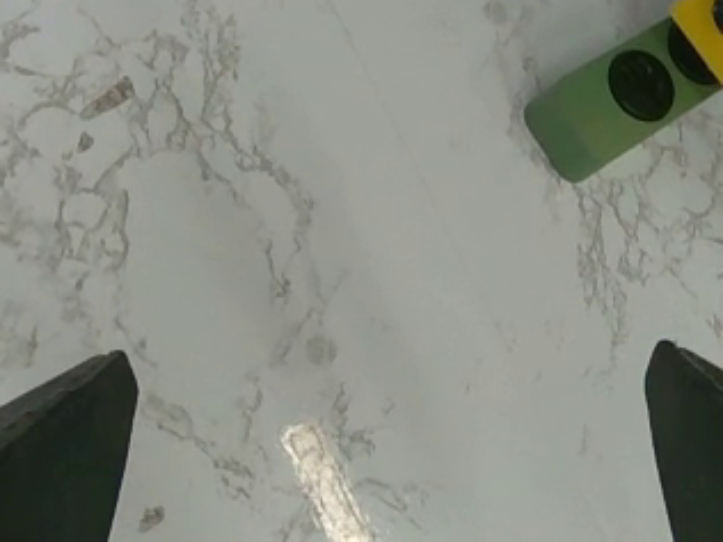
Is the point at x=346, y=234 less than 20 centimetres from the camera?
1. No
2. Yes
1
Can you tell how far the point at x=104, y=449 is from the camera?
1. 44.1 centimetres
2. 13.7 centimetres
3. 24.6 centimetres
2
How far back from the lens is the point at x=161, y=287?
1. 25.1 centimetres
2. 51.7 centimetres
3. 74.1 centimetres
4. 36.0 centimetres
4
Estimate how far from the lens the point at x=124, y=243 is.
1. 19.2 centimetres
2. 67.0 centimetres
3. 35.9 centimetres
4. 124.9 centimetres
3
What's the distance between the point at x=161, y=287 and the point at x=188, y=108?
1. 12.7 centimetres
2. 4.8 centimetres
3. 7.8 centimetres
3
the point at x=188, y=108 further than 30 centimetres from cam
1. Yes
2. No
1
